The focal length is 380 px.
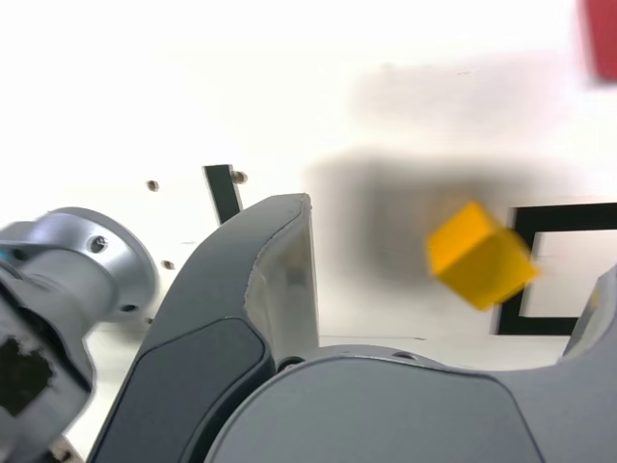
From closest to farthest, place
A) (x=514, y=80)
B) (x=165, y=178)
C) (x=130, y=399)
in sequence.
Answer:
(x=130, y=399), (x=514, y=80), (x=165, y=178)

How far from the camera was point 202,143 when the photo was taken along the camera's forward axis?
23.7 cm

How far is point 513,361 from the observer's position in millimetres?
290

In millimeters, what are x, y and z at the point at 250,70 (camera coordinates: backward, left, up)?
(-211, 31, 91)

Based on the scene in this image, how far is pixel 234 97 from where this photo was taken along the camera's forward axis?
0.220 m

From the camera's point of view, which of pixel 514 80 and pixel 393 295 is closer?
pixel 514 80

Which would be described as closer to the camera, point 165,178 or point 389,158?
point 389,158

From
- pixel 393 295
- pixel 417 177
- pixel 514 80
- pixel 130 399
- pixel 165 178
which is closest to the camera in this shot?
pixel 130 399

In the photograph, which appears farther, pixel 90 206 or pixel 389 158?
pixel 90 206

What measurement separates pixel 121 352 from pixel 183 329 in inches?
13.28

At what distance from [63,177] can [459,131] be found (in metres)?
0.267

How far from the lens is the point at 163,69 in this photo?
8.58 inches

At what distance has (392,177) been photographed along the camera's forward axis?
9.03 inches

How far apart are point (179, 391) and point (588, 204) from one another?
248mm

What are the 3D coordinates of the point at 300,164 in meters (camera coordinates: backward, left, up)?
(-0.234, 0.003, 0.042)

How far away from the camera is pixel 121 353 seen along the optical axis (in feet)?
1.182

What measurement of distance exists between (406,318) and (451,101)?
0.158 meters

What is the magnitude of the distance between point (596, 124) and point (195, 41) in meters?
0.221

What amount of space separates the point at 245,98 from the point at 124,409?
190 mm

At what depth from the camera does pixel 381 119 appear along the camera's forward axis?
0.213m

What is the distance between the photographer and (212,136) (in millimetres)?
234

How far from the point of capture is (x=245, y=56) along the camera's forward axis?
207 millimetres

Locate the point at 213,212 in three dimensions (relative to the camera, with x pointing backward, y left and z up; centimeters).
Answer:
(-26.2, 6.4, 1.3)
